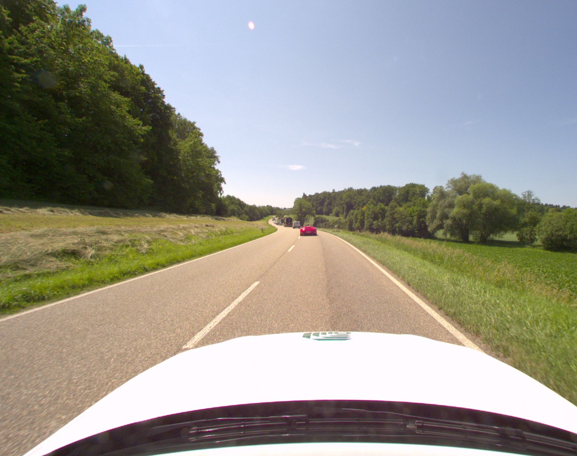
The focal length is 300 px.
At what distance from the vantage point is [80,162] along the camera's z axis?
89.6 feet

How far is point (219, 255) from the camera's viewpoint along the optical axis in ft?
47.7

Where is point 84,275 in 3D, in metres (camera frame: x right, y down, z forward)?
(-5.29, 1.23, 8.61)

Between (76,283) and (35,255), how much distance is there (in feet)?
9.97

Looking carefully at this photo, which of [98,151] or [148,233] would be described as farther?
[98,151]

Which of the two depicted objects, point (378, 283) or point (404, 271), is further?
point (404, 271)

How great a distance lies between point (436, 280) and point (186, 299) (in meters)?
5.29

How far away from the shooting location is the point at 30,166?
80.3 feet

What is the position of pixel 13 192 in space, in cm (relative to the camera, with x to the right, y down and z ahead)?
(-1864, -245, 2287)

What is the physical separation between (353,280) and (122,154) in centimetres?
3084

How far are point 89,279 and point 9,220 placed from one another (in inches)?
277

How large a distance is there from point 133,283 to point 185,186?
144 ft

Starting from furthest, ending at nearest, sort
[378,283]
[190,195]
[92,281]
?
[190,195]
[92,281]
[378,283]

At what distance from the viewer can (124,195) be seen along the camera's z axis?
33.8 meters

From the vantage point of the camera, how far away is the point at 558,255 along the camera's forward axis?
5732 centimetres

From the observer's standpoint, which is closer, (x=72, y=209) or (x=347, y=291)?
(x=347, y=291)

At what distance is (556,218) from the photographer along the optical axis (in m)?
70.1

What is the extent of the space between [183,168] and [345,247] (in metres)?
37.7

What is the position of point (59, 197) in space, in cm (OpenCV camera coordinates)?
(-1786, -244, 2587)

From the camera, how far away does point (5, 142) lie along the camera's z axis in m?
22.5

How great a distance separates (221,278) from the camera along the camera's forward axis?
856cm

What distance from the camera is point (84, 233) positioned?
13283mm

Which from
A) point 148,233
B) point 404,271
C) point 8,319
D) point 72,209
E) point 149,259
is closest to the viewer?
point 8,319
